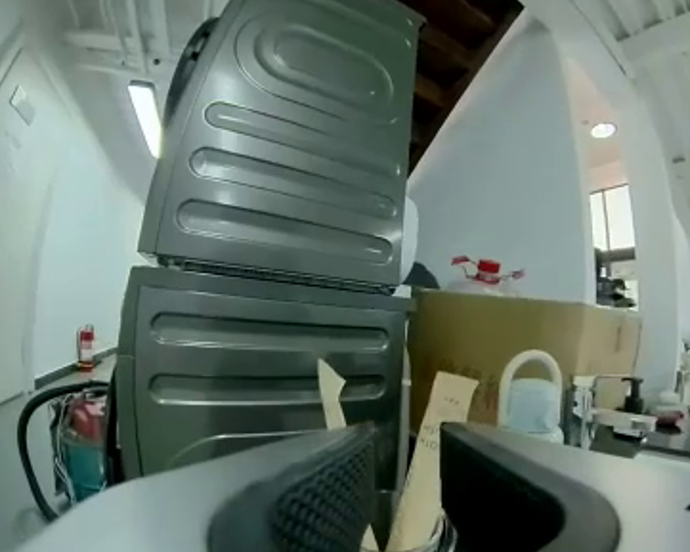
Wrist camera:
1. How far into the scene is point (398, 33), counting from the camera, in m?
Approximately 0.648 m.
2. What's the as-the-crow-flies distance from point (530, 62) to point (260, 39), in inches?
It comes to 60.4 in.
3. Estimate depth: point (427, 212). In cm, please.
Approximately 189.6 cm.
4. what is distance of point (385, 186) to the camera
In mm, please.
Somewhere near 596 mm.
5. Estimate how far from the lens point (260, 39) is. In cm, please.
Point (260, 39) sits about 51.1 cm away.
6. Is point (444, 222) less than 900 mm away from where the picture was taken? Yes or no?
no
